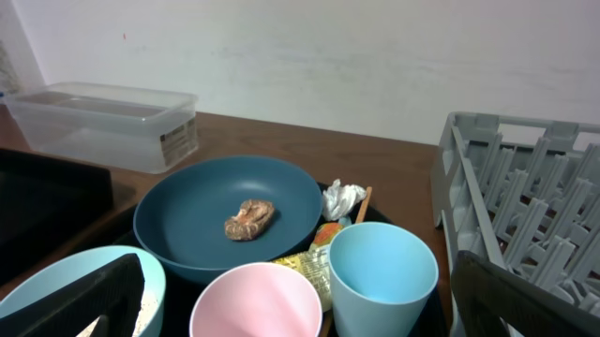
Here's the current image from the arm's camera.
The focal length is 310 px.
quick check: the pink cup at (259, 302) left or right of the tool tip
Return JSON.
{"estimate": "left"}
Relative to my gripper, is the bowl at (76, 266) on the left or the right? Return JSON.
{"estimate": "left"}
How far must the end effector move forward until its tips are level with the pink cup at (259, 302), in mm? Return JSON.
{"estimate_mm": 83}
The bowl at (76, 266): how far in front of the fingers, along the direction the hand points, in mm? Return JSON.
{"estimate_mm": 112}
